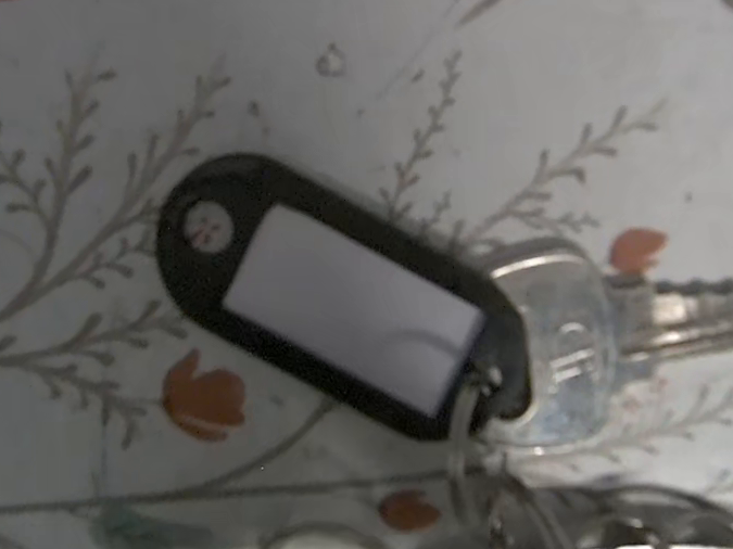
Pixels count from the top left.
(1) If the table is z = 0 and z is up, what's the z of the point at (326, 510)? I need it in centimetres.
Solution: 0.0 cm
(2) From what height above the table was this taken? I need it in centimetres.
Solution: 9.0 cm
